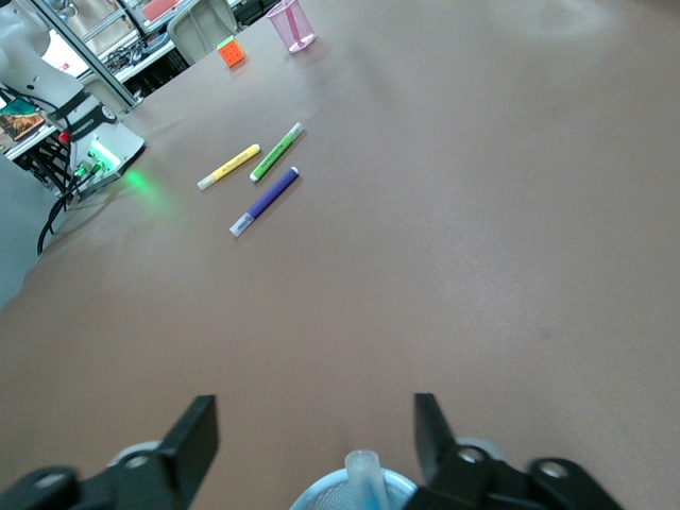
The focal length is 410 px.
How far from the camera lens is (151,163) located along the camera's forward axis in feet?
3.313

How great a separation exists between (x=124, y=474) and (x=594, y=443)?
244 millimetres

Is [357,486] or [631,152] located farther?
[631,152]

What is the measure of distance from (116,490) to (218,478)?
27.5cm

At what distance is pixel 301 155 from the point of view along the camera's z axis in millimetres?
642

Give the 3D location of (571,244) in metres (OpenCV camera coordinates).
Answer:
(0.179, -0.009, 0.321)

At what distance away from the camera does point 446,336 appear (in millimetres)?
322

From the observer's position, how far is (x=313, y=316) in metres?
0.405

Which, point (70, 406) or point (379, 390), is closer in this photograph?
point (379, 390)

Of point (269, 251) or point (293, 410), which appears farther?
point (269, 251)

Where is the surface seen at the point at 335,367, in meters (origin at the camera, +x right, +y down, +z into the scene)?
(-0.006, 0.095, 0.354)

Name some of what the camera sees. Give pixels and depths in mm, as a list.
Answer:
- blue marker (364,474): 184 mm

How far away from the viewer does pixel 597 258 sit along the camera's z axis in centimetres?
30.3

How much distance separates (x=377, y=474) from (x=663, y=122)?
1.240ft

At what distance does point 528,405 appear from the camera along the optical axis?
0.263 m

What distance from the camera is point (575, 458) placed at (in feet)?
0.765

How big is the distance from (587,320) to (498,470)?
21.2 centimetres

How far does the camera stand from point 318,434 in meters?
0.321
